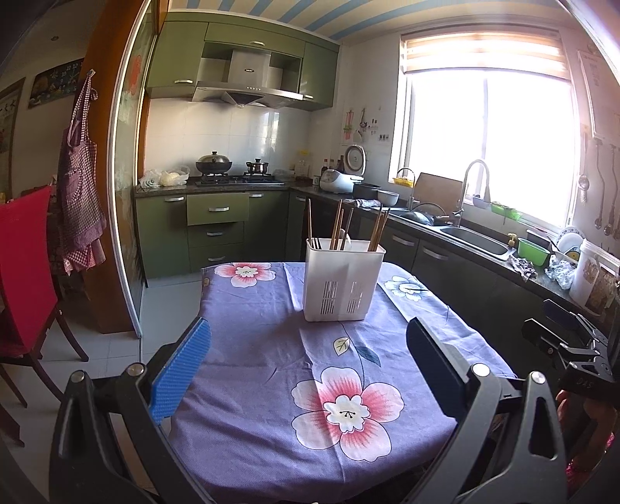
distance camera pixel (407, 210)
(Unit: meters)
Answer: Depth: 1.472 m.
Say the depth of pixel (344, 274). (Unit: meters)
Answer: 0.431 m, roughly.
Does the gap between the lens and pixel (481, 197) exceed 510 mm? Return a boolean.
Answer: True
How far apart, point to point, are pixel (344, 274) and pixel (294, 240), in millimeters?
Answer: It comes to 1619 mm.
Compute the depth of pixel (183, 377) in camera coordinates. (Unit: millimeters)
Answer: The depth is 80 mm.
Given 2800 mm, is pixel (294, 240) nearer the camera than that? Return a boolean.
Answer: True
